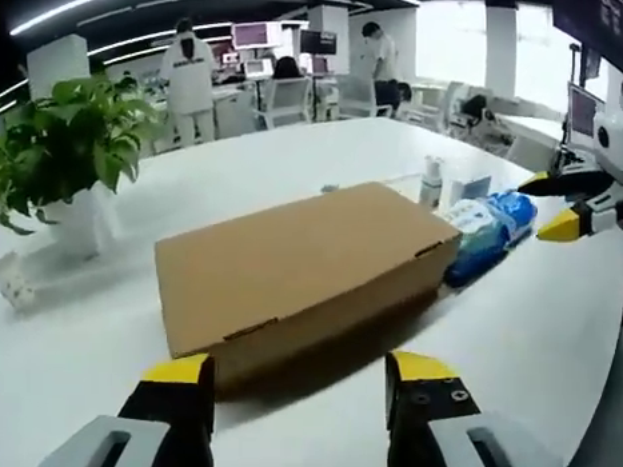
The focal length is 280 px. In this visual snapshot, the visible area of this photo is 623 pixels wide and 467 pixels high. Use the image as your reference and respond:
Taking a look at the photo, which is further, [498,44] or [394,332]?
[498,44]

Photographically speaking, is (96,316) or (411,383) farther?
(96,316)

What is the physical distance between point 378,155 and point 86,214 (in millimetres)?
713

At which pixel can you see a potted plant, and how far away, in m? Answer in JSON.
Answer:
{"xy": [62, 166], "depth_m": 0.275}

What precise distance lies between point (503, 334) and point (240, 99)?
3123 mm

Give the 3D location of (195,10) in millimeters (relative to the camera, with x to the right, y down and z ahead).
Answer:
(-2283, -4613, 4075)

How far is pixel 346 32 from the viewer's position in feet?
18.220

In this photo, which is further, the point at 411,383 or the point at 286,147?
the point at 286,147

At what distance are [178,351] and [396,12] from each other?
6.978 meters

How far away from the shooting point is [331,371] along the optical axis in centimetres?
24.8

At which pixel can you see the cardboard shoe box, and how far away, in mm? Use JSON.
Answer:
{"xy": [302, 270], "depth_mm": 240}

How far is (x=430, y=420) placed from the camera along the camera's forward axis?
2.31 inches

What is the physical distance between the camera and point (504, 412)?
7.25 inches

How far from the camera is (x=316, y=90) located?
3742 mm

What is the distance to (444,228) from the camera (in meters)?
0.284

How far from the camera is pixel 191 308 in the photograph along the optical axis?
0.663ft

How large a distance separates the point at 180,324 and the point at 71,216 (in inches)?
13.19

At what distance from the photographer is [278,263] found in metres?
0.248

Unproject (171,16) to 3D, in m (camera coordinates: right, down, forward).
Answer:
(-2.788, -4.502, 3.996)
